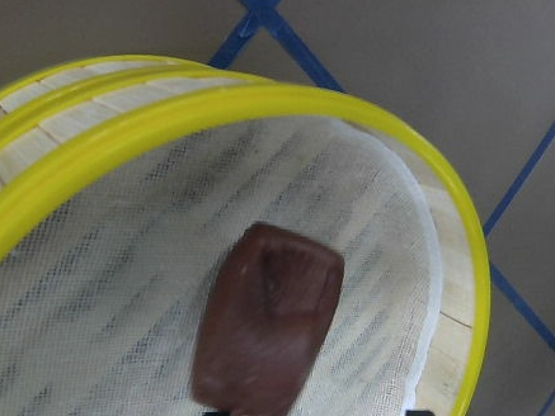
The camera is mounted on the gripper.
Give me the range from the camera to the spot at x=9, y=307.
about 0.171 metres
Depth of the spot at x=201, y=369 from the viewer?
about 0.209 metres
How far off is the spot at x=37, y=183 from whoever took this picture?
about 0.139 metres
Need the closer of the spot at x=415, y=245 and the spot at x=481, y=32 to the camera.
the spot at x=415, y=245
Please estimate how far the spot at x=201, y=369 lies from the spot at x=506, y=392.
about 0.393 metres
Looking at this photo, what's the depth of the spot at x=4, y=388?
about 0.178 metres
